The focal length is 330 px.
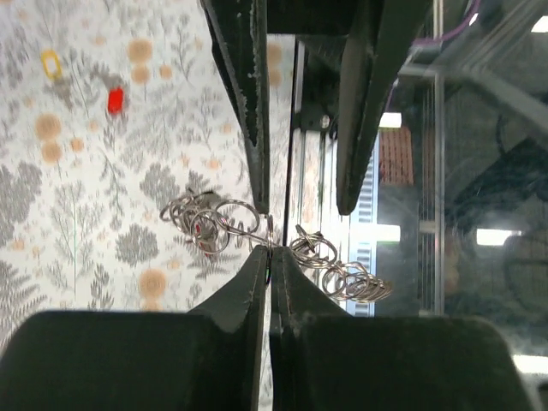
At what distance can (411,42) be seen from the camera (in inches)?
3.58

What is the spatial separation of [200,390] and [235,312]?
0.042m

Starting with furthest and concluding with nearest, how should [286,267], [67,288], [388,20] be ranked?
1. [67,288]
2. [286,267]
3. [388,20]

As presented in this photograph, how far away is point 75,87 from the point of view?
507mm

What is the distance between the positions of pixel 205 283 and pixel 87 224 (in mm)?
192

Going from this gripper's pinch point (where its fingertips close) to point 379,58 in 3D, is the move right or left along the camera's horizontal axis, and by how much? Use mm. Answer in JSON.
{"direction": "right", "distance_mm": 33}

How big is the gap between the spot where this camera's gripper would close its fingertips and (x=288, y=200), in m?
0.340

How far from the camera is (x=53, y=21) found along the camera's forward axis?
20.55 inches

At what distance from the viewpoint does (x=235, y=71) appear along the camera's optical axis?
0.095 meters

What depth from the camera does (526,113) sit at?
51.4 centimetres

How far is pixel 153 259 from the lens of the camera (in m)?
0.474

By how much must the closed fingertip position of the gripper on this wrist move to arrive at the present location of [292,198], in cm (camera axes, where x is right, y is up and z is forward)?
(2.8, 3.6, 34.0)

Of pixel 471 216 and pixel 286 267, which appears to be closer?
pixel 286 267

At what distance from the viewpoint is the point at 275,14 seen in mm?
133

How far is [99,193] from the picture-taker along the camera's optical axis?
485mm

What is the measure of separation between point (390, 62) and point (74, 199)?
0.510 metres

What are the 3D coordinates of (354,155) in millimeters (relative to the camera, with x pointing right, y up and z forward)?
(25, 18, 107)

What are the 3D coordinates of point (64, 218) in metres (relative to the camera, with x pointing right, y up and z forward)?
(-0.308, -0.013, 0.480)

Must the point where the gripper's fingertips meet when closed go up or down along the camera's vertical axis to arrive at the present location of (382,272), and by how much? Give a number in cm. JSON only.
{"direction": "down", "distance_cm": 7.1}

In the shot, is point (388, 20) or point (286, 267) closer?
point (388, 20)

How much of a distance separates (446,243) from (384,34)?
0.461 m

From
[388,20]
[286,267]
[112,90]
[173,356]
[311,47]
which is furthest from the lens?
[112,90]

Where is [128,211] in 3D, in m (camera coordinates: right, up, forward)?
(-0.215, -0.002, 0.482)

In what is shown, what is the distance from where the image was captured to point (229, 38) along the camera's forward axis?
0.298ft

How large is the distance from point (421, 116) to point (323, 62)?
0.177m

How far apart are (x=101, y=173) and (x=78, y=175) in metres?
0.035

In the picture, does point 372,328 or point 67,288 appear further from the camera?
point 67,288
